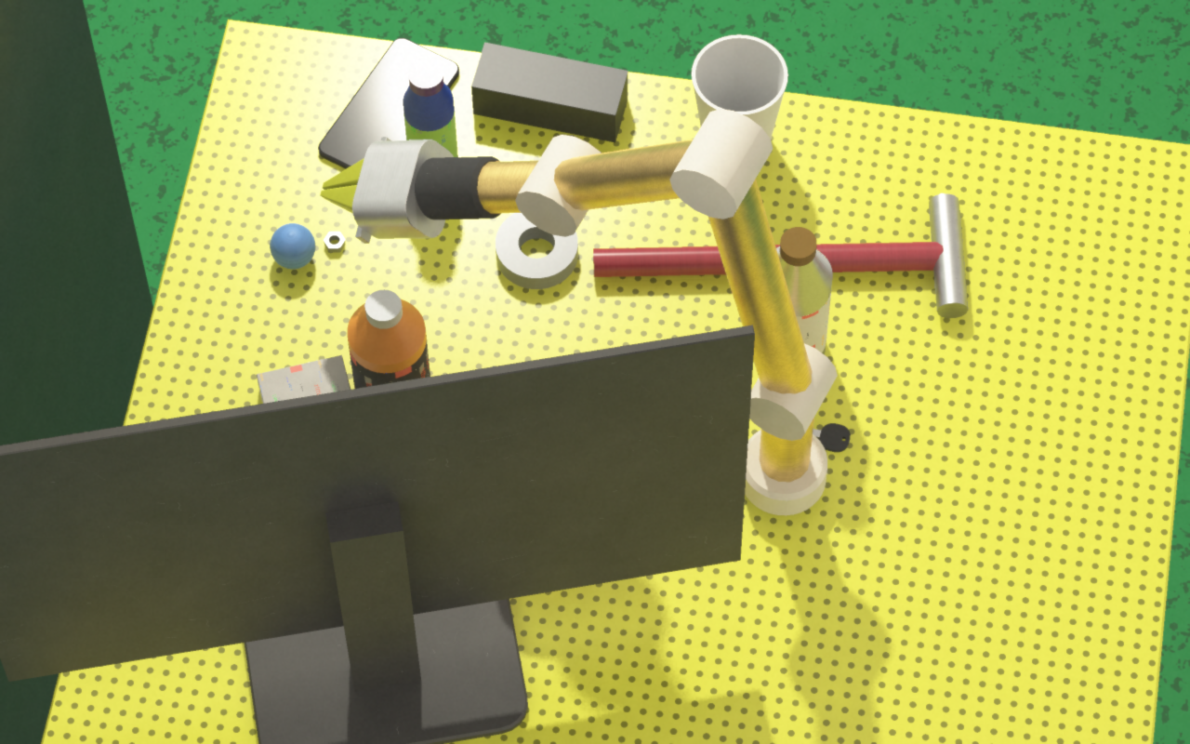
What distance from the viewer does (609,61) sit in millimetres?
4144

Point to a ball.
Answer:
(292,245)

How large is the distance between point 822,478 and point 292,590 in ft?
1.543

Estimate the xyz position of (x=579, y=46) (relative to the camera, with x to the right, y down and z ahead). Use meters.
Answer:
(-0.018, -0.381, 4.155)

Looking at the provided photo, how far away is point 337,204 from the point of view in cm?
293.5

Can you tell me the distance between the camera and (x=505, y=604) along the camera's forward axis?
2.912m

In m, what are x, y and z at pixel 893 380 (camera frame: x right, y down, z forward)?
(0.255, 0.008, 3.024)

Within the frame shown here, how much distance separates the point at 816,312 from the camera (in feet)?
9.654

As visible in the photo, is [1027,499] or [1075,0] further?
[1075,0]

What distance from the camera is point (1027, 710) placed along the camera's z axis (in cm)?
287.3

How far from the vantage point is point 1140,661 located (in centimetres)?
289.3

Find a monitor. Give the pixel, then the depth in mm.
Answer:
[376,531], 2644 mm

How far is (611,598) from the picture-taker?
2925mm

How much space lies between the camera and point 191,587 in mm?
2720

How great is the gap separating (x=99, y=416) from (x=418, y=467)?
998 millimetres

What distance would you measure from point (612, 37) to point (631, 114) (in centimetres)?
101.5

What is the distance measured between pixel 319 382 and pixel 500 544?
0.317m

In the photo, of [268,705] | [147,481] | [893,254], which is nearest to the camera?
[147,481]
